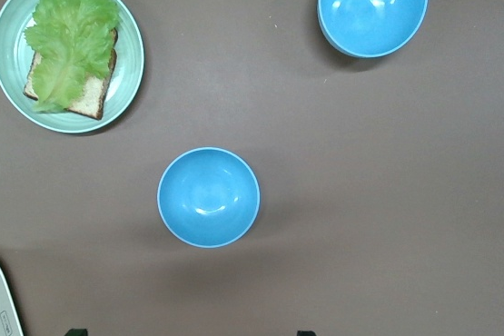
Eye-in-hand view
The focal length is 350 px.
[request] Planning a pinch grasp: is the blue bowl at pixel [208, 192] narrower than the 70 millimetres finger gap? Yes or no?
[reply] No.
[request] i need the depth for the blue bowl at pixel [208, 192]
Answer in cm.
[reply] 49.7 centimetres.
